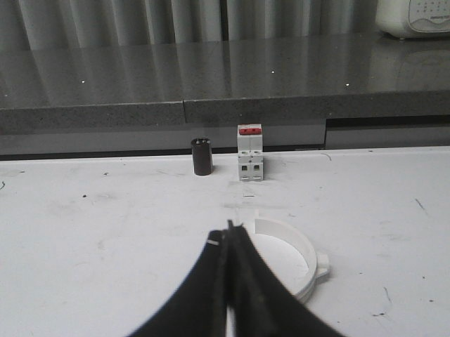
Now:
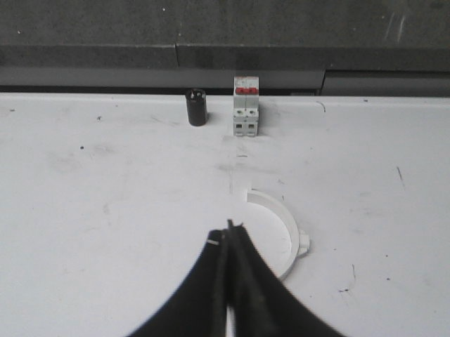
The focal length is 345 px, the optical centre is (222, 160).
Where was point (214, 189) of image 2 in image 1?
[220, 224]
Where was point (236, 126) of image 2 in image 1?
[242, 169]
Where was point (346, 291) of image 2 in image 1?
[381, 314]
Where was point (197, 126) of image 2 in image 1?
[203, 175]
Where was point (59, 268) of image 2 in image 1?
[38, 301]
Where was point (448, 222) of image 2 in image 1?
out of view
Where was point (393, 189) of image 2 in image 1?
[416, 217]
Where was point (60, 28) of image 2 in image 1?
[79, 97]
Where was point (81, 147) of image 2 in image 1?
[84, 196]
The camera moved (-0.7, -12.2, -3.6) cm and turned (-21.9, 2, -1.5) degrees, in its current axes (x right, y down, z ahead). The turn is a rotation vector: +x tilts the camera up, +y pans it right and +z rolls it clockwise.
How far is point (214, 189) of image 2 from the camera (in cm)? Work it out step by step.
In image 1: (220, 224)
Lens distortion: small
Corrected for the turn = (220, 224) rotated by (21.9, -2, 1.5) degrees = (208, 90)
Shift in y = 90 − 189 = -99 px
Pixels from centre = 90 − 160 = -70 px
Depth = (focal length × move down − pixels from centre × move ahead) / shift = (345 × (-12.2) − (-70) × (-3.6)) / (-99) = (-4209 − 252) / (-99) = -4461 / (-99) = 45.1 cm
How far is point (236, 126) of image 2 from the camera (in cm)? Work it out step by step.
In image 1: (242, 169)
Lens distortion: small
Corrected for the turn = (242, 169) rotated by (21.9, -2, 1.5) degrees = (232, 32)
Shift in y = 32 − 126 = -94 px
Pixels from centre = 32 − 160 = -128 px
Depth = (focal length × move down − pixels from centre × move ahead) / shift = (345 × (-12.2) − (-128) × (-3.6)) / (-94) = (-4209 − 460.8) / (-94) = -4669.8 / (-94) = 49.7 cm
